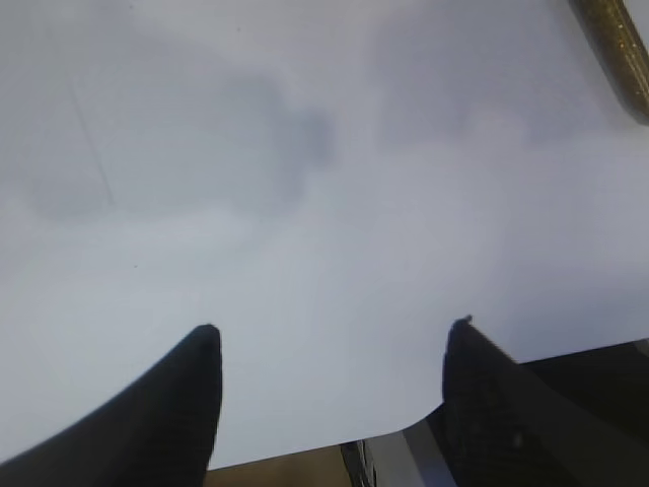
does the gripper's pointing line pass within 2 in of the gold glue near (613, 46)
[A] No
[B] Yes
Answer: [A] No
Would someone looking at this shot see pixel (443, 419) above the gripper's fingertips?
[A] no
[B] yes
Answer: [A] no
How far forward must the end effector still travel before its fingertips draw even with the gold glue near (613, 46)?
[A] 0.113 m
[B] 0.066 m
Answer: [A] 0.113 m
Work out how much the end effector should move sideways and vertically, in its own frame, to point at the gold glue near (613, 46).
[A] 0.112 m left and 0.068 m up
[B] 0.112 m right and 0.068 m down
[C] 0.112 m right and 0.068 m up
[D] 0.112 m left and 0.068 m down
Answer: [C] 0.112 m right and 0.068 m up
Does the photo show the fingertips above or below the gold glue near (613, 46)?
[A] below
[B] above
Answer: [A] below
